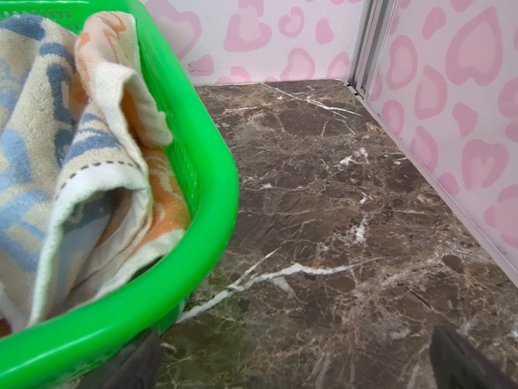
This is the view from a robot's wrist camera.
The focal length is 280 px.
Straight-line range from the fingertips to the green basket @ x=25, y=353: 7.5cm.
